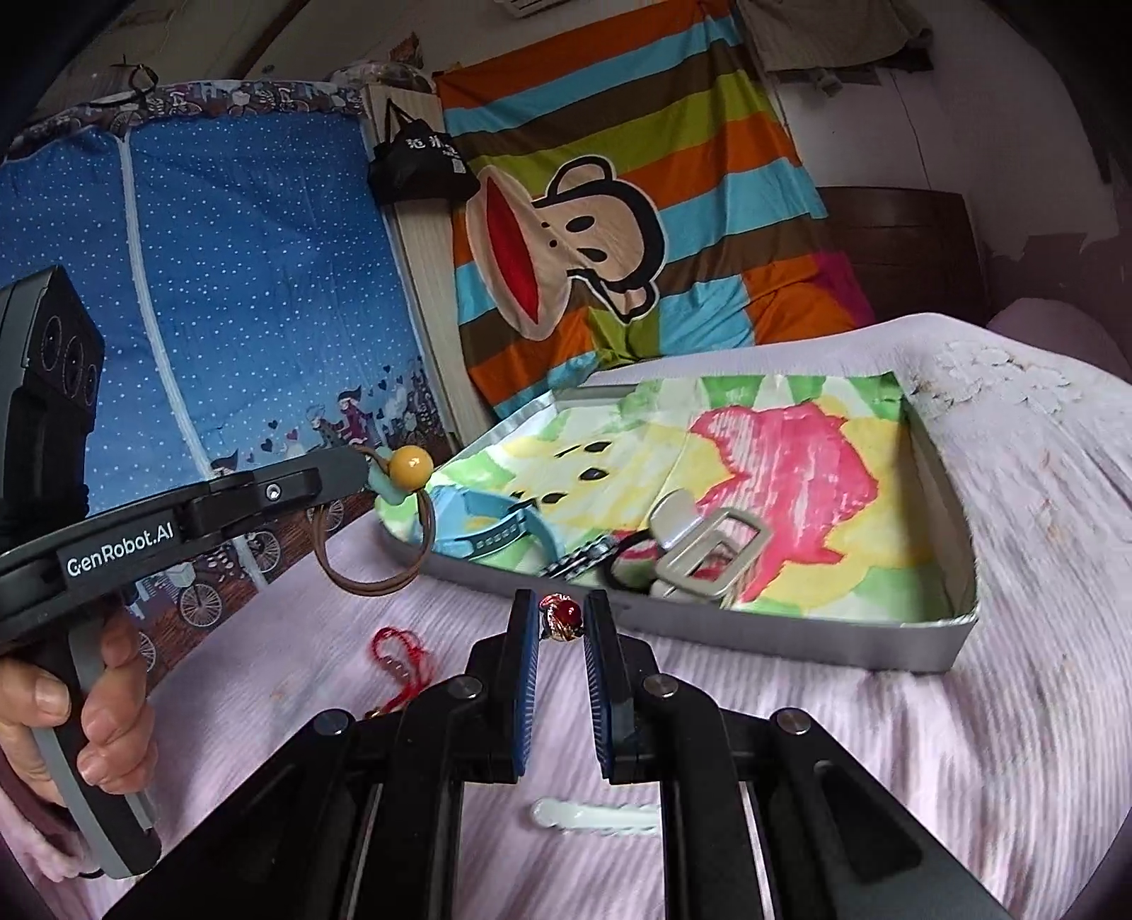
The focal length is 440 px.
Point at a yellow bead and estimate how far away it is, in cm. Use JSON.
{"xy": [410, 464], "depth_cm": 16.7}
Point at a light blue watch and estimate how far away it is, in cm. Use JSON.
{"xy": [453, 502], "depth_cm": 28.1}
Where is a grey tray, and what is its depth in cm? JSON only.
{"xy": [882, 647], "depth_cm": 12.6}
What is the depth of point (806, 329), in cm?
96.7
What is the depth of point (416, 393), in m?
1.17
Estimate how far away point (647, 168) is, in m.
1.18
